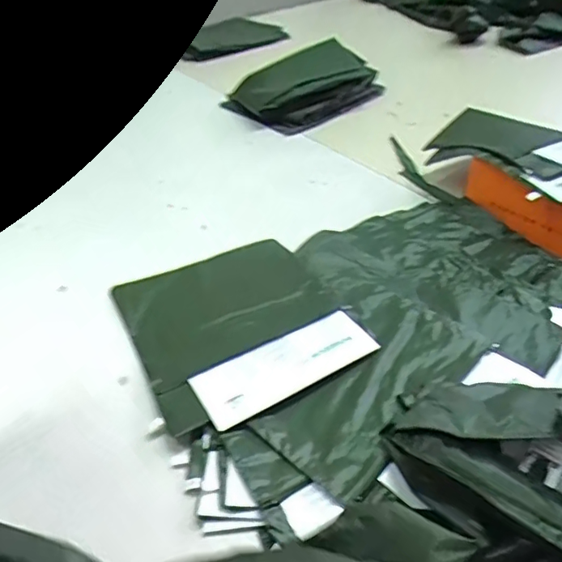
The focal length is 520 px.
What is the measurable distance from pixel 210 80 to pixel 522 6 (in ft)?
2.99

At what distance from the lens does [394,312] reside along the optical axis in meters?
0.67

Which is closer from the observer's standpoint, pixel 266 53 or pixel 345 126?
pixel 345 126

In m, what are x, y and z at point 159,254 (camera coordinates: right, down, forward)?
(-0.194, -0.042, 0.831)

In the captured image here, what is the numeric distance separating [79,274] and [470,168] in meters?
0.63

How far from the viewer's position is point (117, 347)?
685 mm

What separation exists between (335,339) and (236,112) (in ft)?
2.53

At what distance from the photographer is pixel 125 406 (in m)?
0.61

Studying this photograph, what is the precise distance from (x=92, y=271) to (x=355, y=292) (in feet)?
1.35

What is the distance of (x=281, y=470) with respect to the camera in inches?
20.50

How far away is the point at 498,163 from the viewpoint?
30.33 inches

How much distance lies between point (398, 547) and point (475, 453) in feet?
0.33

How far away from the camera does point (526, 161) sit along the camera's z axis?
74.2 centimetres

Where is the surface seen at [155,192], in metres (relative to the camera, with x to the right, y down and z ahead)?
(-0.242, -0.172, 1.013)

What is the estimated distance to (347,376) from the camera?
598 mm

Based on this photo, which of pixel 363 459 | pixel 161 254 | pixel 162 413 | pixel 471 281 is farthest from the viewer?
pixel 161 254

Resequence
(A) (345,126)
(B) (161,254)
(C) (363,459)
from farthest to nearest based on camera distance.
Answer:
(A) (345,126) → (B) (161,254) → (C) (363,459)

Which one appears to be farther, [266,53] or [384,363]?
[266,53]

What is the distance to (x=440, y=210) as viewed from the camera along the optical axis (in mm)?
878

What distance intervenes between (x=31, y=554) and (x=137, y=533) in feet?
0.30

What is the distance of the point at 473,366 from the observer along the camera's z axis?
0.60 m

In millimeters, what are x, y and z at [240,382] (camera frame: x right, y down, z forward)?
(-47, 116, 599)

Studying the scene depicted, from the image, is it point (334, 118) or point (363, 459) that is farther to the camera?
point (334, 118)
